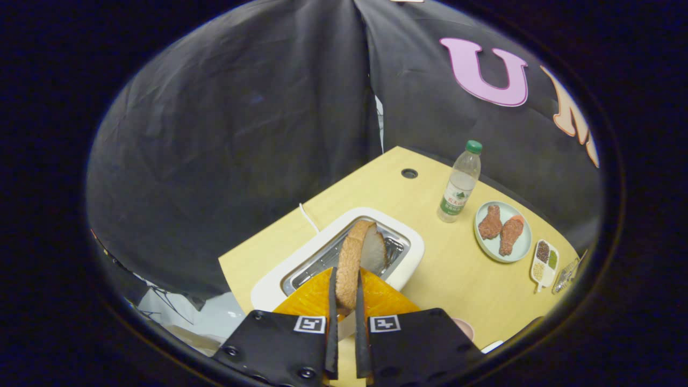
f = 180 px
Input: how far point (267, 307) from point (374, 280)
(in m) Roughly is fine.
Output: Roughly 0.12 meters in a straight line.
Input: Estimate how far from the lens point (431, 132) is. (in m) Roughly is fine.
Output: Estimated at 0.60 meters.
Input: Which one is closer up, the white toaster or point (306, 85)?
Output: That would be the white toaster.
